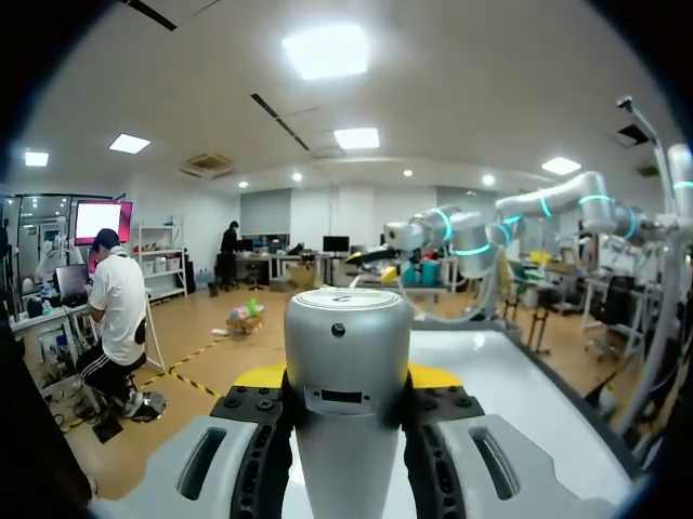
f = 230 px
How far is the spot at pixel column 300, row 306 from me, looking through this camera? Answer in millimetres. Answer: ~79 mm
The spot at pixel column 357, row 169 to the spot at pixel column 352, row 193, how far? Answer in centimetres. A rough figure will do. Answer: ~83 cm
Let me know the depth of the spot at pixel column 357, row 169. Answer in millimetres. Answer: ~4173 mm
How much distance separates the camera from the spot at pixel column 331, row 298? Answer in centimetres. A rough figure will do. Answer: ~9 cm
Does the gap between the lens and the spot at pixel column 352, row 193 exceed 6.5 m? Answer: no
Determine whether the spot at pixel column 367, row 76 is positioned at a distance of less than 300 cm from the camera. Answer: yes
